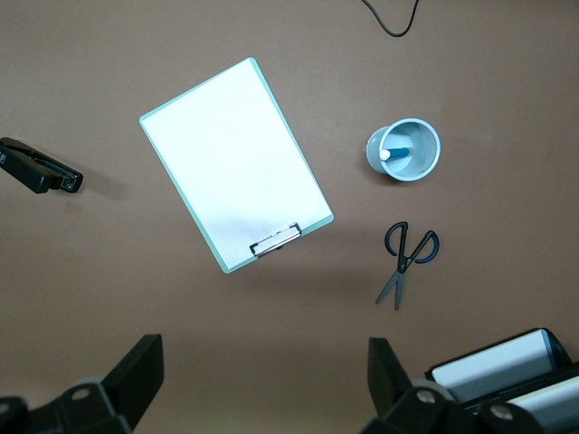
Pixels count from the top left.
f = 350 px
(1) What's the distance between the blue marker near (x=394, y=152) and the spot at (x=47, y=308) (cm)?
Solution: 67.7 cm
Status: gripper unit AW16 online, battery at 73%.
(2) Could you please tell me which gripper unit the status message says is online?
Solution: Unit AW16
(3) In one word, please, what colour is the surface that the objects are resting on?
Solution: Brown
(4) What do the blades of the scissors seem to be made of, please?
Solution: Metal
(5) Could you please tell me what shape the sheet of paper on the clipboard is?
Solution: Rectangular
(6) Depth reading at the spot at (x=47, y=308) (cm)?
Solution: 64.6 cm
